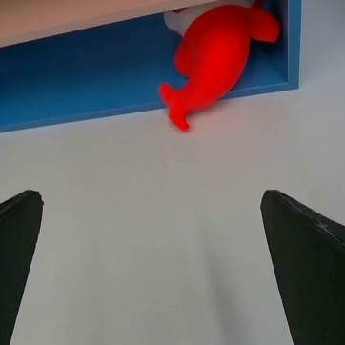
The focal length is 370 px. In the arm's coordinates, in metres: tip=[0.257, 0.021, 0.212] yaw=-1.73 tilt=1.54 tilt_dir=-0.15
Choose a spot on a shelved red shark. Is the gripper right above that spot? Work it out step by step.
Shelved red shark: pixel (217, 58)
Spot straight below the gripper: (222, 319)
Offset right in the picture: about 0.029 m
Offset up in the picture: about 0.234 m
Picture right, in the arm's axes = (cos(yaw), sin(yaw)) = (cos(-1.73), sin(-1.73)) = (-0.159, -0.987)
Picture up, in the arm's axes = (-sin(yaw), cos(yaw)) = (0.987, -0.159)
Move = offset right * picture right + offset up * picture up = 0.029 * (-0.159, -0.987) + 0.234 * (0.987, -0.159) = (0.226, -0.066) m
New position = tip + move = (0.257, 0.021) + (0.226, -0.066) = (0.483, -0.045) m
Length of the move = sqrt(0.226^2 + (-0.066)^2) = 0.235 m
Lined up (within 0.02 m)? 0.235 >= 0.02, so no
